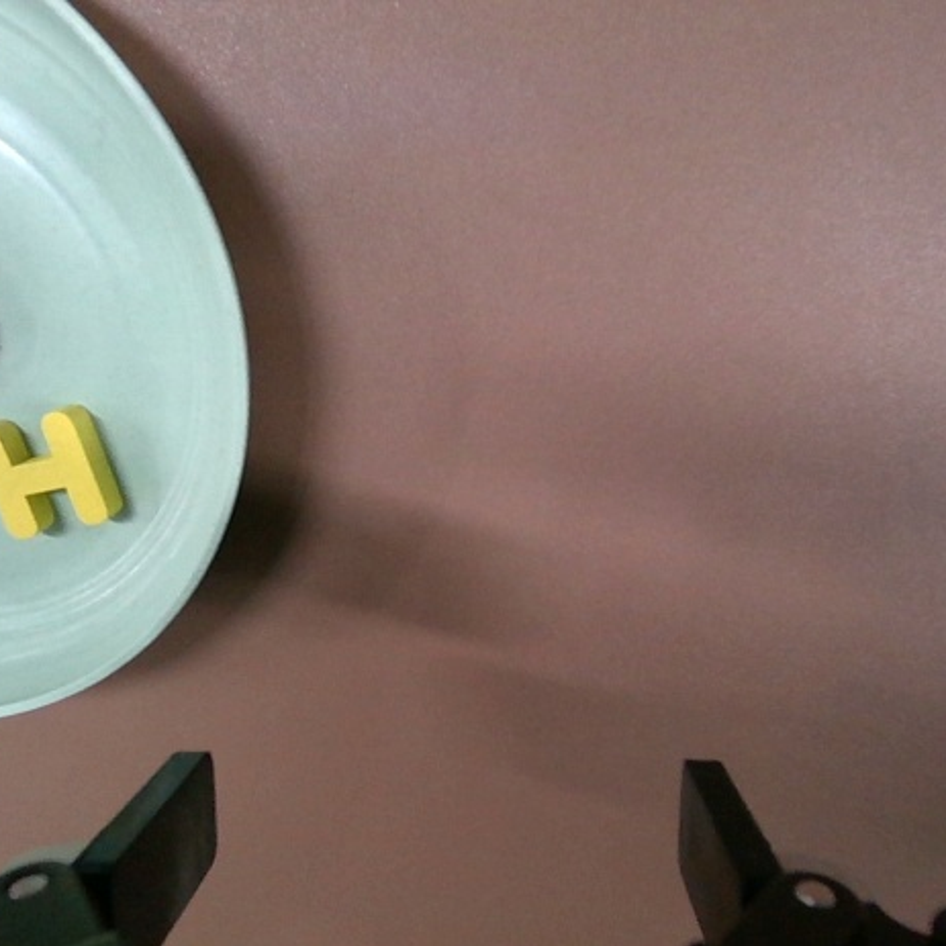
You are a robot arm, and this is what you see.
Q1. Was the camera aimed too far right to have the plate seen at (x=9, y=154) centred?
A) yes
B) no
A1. A)

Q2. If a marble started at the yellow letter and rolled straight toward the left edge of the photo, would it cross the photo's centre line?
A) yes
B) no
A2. B)

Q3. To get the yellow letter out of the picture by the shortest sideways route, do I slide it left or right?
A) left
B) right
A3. A)

